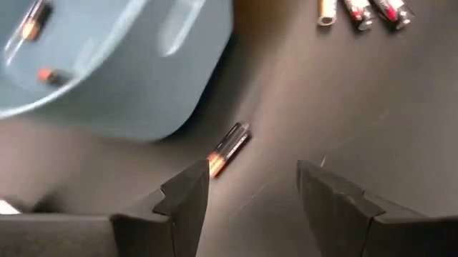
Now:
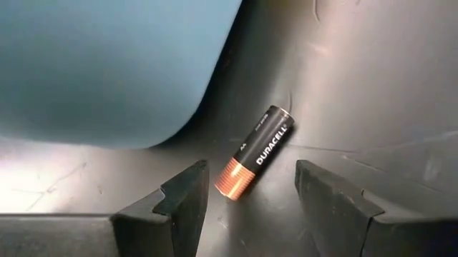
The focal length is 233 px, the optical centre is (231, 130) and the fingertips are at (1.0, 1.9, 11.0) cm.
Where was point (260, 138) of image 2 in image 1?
[230, 141]
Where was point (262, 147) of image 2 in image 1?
[231, 146]
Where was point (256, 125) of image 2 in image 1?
[228, 133]
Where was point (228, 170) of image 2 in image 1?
[209, 158]
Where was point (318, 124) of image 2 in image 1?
[266, 134]
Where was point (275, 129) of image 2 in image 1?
[240, 136]
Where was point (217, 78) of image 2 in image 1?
[204, 99]
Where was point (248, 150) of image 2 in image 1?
[223, 147]
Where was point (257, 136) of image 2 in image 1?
[228, 140]
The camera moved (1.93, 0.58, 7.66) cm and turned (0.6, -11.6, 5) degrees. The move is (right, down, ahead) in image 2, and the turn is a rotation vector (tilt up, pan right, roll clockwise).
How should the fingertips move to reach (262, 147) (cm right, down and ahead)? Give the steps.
In image 1: (231, 146)
Lens distortion: small, but the shift is too small to rely on once the turn is undone
Depth ≈ 11.9 cm
Right of the camera = (x − centre x) × depth / focal length = (262 − 231) × 11.9 / 233 = 1.6 cm
Down from the camera = (y − centre y) × depth / focal length = (147 − 130) × 11.9 / 233 = 0.9 cm
Offset = (right, down, depth) − fingertips = (1.6, 0.9, 11.9) − (1.0, 1.9, 11.0) = (0.6, -1.0, 0.9) cm
If I closed now, would that point be between the fingertips? maybe
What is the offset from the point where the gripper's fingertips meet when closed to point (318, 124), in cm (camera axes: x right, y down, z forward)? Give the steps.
In image 1: (266, 134)
Lens distortion: small
Without the rotation = (266, 134) rotated by (-0.6, 11.6, -5) degrees = (317, 131)
Disparity in y = 131 − 124 = 7 px, too small to triangulate
Depth ≈ 12.1 cm
Right of the camera = (x − centre x) × depth / focal length = (318 − 231) × 12.1 / 233 = 4.5 cm
Down from the camera = (y − centre y) × depth / focal length = (124 − 130) × 12.1 / 233 = -0.3 cm
Offset = (right, down, depth) − fingertips = (4.5, -0.3, 12.1) − (1.0, 1.9, 11.0) = (3.5, -2.2, 1.1) cm
If I closed now, would that point be between the fingertips? no
